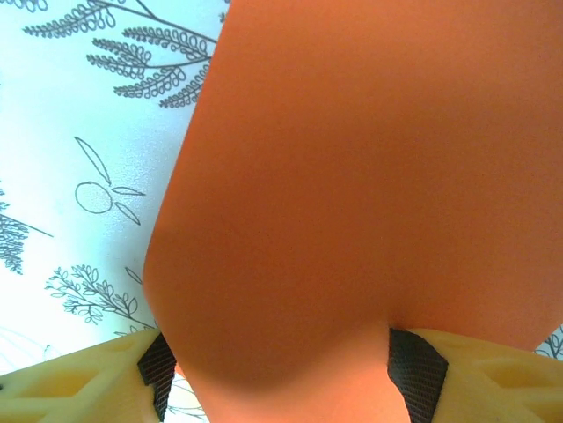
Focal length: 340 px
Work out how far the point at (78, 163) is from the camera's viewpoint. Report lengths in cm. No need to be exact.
7 cm
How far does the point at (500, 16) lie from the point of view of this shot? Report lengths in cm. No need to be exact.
6 cm
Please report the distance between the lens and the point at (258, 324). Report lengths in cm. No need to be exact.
9 cm
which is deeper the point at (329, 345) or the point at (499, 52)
the point at (329, 345)
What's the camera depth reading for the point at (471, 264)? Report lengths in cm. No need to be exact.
8 cm
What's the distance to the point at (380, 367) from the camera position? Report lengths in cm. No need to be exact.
9 cm
